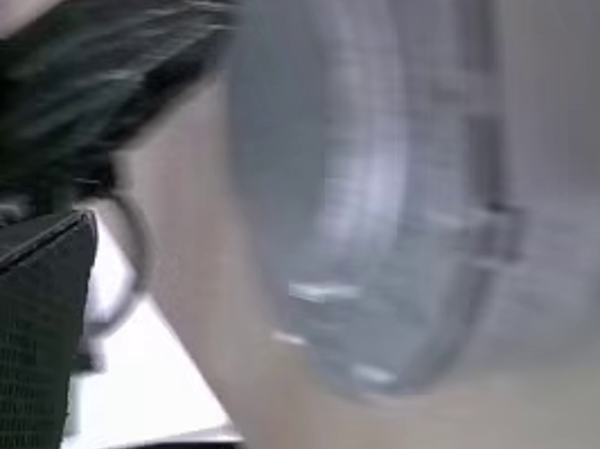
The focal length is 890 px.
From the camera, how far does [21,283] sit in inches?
3.19

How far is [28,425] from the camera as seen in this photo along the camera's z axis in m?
0.083

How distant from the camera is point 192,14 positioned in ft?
0.564

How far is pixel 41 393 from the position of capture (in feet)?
0.282

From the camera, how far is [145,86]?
0.593 feet
